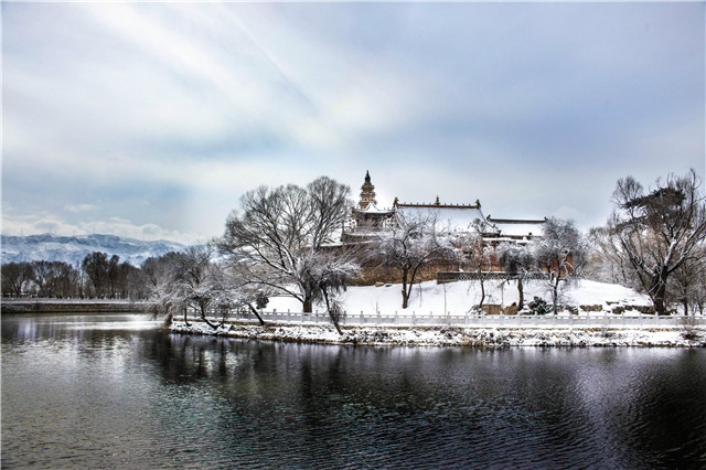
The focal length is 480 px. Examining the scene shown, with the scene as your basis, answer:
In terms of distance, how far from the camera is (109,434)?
12.6m

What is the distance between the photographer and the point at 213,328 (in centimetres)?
3588

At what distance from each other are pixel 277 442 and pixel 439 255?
33044 mm

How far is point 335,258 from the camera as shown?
39781 mm

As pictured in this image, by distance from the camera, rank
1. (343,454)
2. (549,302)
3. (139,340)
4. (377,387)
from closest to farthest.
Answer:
1. (343,454)
2. (377,387)
3. (139,340)
4. (549,302)

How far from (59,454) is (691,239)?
38768 mm

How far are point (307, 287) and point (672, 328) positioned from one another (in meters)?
24.9

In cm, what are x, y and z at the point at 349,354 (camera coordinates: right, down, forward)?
(-21, 636, 2566)

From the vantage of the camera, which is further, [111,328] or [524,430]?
[111,328]

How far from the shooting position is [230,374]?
800 inches

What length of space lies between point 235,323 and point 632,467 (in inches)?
1136

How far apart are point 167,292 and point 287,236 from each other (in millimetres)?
10712

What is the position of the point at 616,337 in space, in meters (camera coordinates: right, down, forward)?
(16.58, 6.43, 30.42)

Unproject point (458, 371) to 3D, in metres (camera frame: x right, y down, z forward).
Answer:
(4.56, 5.90, 20.91)

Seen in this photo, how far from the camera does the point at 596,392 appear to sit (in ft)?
57.5

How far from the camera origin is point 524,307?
39.1 metres

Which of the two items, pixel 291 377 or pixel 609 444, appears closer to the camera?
pixel 609 444

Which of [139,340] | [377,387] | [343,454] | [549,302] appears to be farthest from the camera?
[549,302]

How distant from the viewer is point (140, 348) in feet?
92.7

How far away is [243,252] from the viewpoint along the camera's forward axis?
124ft

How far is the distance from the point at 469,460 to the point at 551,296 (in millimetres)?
31133

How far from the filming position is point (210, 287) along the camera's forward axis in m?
35.4

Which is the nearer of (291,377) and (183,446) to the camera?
(183,446)
